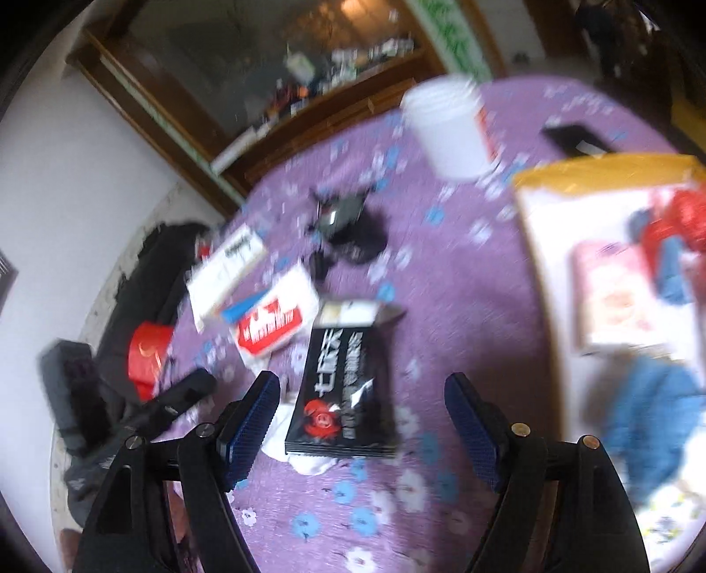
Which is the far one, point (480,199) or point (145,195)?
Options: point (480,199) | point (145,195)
point (145,195)

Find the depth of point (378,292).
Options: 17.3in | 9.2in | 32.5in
9.2in

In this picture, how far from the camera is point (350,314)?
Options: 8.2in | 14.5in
8.2in

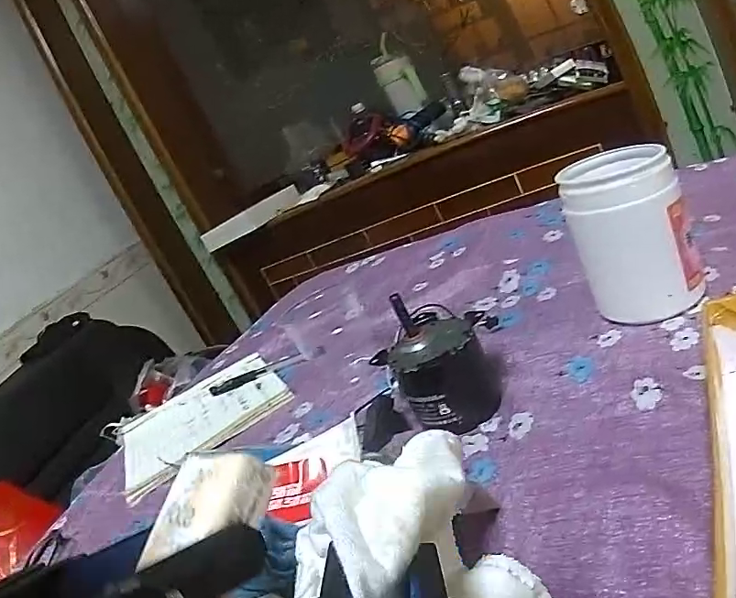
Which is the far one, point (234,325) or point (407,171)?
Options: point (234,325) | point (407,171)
point (234,325)

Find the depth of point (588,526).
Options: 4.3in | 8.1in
8.1in

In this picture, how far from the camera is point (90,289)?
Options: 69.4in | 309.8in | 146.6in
69.4in

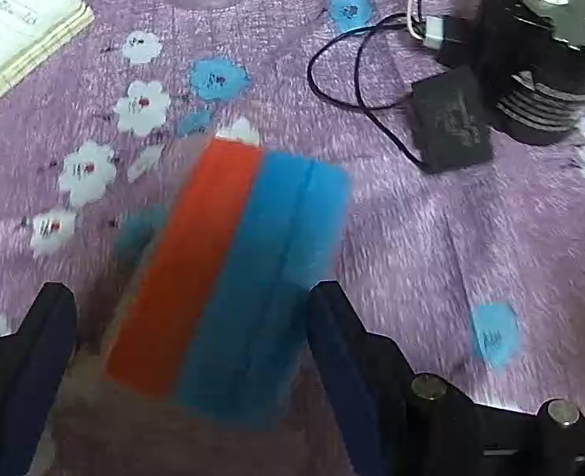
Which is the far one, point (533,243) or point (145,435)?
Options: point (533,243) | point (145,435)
point (533,243)

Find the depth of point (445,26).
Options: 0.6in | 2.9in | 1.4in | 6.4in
6.4in

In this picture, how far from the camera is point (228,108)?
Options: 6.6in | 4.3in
6.6in

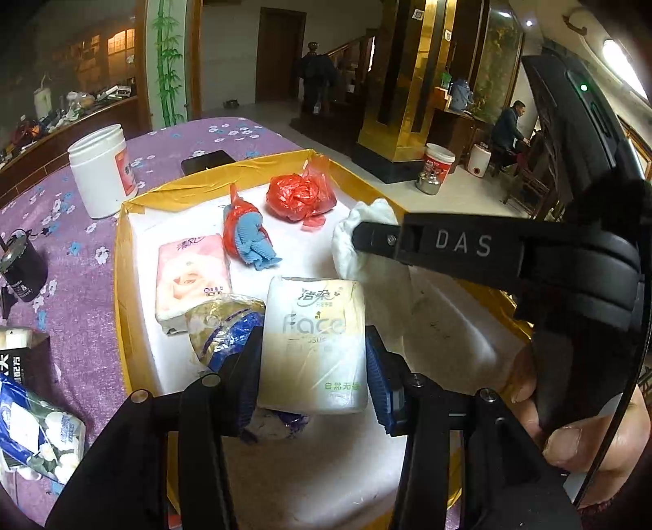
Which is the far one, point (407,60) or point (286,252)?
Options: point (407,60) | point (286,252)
point (407,60)

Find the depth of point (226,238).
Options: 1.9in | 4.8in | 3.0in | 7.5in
7.5in

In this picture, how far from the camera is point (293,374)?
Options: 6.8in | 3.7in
3.7in

